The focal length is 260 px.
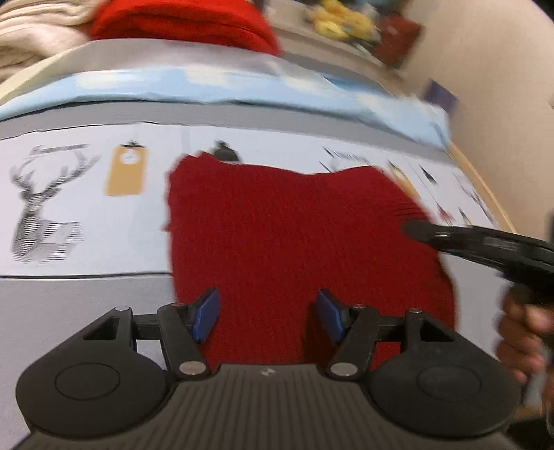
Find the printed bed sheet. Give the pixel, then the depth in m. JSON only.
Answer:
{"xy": [86, 193], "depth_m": 0.308}

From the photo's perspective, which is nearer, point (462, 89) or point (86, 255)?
point (86, 255)

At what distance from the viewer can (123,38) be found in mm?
436

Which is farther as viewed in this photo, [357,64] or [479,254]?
[357,64]

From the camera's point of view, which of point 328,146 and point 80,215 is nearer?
point 80,215

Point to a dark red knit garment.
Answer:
(294,238)

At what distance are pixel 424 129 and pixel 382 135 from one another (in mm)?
315

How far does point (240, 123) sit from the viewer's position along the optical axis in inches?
20.66

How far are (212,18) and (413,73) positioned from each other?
131.7cm

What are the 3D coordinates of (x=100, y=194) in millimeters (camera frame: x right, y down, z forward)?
(-247, -54, 316)

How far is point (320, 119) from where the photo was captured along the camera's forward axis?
651 mm

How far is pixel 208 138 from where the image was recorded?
46.4 cm

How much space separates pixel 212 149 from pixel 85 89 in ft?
1.26

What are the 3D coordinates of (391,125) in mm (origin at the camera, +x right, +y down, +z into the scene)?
(424, -370, 775)

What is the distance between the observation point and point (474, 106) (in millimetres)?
1011

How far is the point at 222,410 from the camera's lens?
0.05 m

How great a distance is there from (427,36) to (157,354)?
1808 millimetres

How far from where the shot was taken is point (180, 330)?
80 millimetres

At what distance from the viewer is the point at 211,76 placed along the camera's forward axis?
1.958 feet
